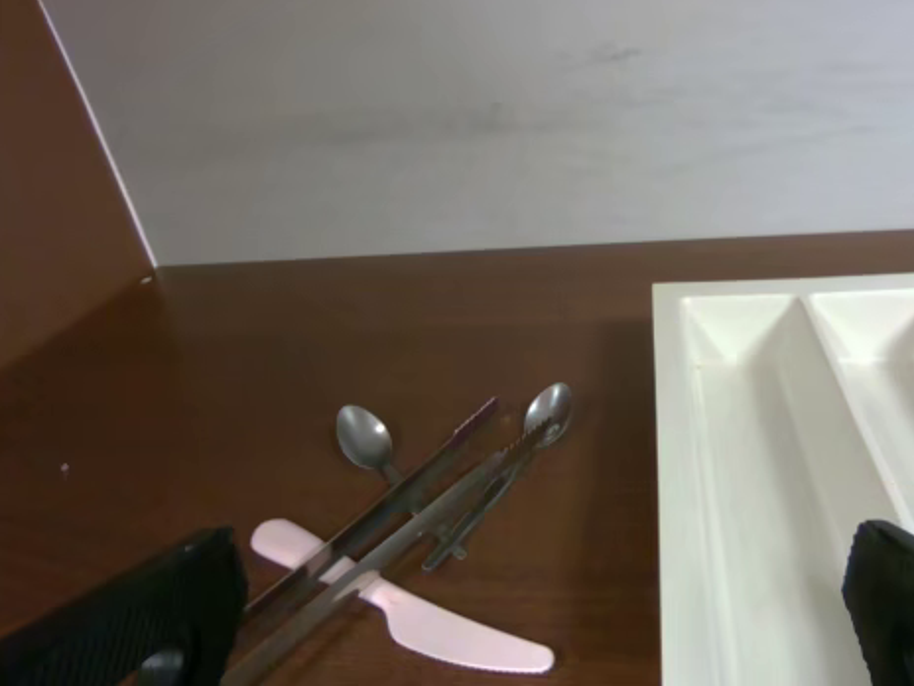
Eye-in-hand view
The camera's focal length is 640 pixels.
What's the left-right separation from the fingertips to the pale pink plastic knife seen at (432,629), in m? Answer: left: 0.05
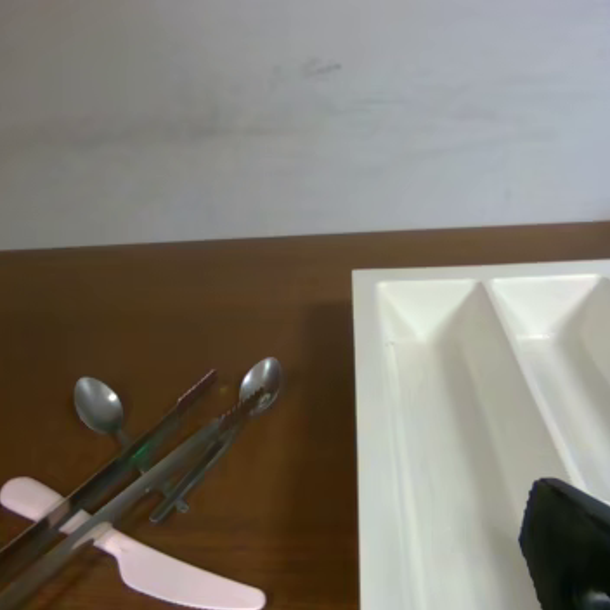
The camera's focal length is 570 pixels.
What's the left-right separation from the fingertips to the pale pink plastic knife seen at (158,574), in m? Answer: left: 0.05
